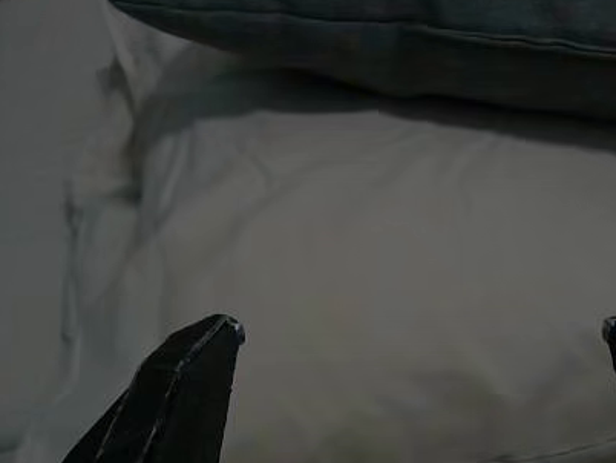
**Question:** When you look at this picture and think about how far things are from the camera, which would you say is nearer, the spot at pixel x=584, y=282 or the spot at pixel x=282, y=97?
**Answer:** spot at pixel x=584, y=282

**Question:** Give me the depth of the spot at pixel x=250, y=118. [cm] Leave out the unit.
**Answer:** 31.1

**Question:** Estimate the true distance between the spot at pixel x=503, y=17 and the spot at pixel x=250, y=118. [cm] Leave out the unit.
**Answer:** 12.6

